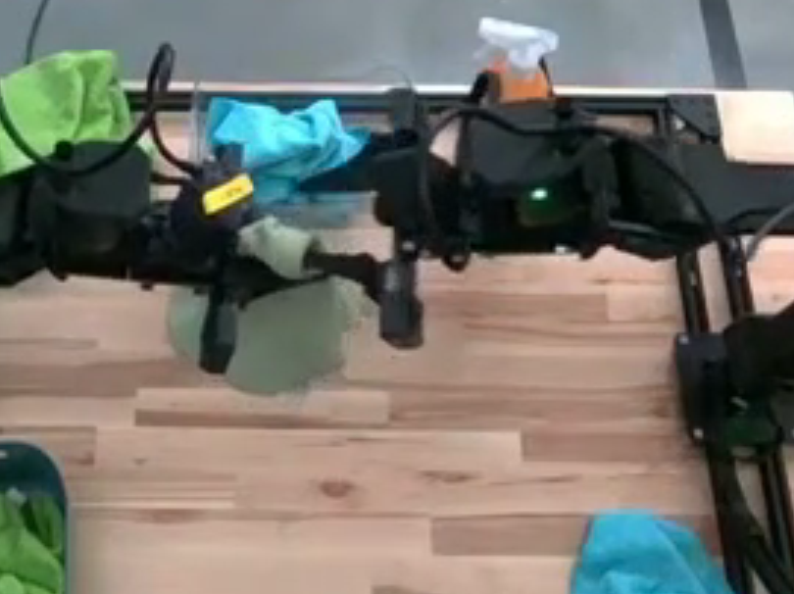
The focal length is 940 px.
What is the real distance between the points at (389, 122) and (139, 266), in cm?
21.3
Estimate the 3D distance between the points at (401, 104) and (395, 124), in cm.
1.6
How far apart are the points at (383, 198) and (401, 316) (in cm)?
8.1
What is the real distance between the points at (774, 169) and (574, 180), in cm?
16.4
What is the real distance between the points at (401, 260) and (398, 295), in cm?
4.1
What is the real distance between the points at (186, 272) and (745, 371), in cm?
55.8
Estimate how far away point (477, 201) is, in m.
0.625
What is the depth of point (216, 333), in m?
0.667
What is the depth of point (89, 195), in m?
0.616
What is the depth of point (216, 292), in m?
0.708
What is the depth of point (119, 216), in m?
0.628
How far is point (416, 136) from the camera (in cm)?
66.2
